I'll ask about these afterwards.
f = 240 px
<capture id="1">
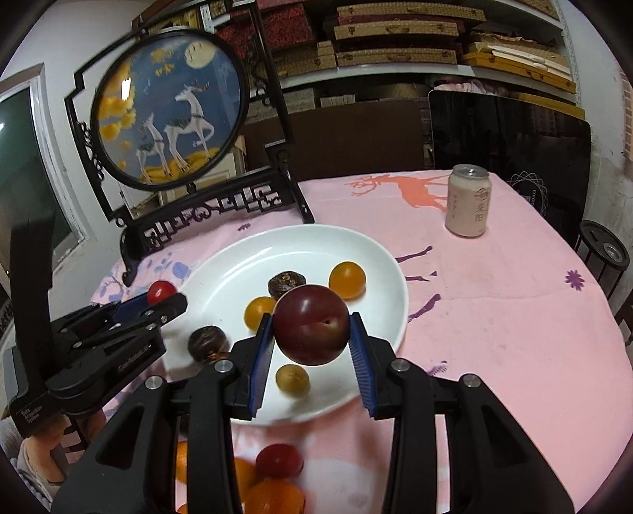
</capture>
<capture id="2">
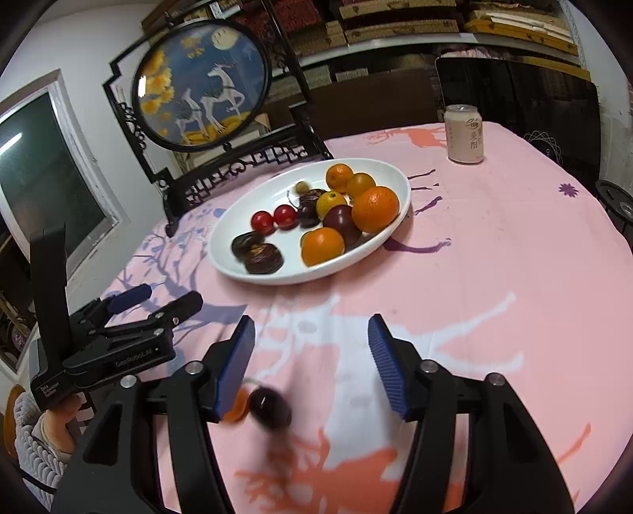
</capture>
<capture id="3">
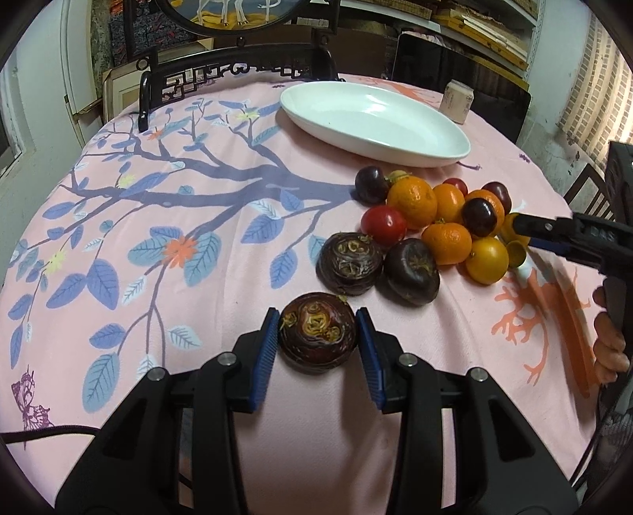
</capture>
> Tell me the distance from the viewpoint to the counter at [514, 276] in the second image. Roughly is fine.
6 inches
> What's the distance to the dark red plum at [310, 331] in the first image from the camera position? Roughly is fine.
4 inches
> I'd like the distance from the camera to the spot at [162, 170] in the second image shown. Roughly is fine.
18 inches
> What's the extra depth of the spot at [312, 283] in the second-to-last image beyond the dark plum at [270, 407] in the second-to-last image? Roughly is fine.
4 inches
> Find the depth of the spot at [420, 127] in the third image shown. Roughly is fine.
13 inches
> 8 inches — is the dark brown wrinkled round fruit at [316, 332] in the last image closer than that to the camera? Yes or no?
yes
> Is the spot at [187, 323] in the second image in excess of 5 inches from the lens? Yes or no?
yes
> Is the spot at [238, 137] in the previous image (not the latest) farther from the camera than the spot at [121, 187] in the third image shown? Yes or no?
yes
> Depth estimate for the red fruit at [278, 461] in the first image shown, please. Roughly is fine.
5 inches
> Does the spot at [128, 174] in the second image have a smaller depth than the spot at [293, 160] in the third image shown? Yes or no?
no
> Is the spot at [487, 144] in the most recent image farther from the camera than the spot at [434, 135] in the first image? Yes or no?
no
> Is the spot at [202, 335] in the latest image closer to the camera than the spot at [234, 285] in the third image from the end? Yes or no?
yes
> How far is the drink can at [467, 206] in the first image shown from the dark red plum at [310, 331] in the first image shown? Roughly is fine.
11 inches
